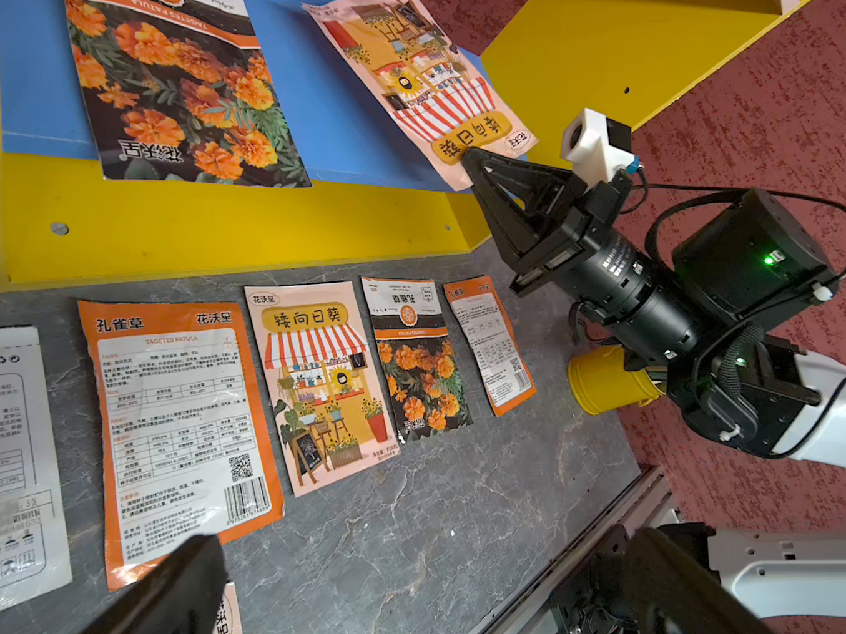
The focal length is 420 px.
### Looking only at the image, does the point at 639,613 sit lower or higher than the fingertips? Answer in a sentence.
In the image, the point at 639,613 appears lower than the fingertips.

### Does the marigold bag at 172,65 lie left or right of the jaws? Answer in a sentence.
In the photo, the marigold bag at 172,65 is found to the left of the gripper.

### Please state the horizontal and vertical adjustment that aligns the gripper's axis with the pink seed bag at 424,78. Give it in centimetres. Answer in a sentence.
Aligning the claw with the pink seed bag at 424,78 in the gripper's frame takes 0.2 cm to the right and 9.3 cm up.

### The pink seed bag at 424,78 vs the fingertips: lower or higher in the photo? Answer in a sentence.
The pink seed bag at 424,78 is higher in the photo.

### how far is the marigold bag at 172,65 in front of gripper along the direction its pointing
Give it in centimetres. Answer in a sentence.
In the gripper's forward direction, the gap from the tips to the marigold bag at 172,65 measures 20.7 cm.

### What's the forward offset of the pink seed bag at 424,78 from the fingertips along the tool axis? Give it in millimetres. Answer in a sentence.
The axial distance from the jaws to the pink seed bag at 424,78 is 313 mm.

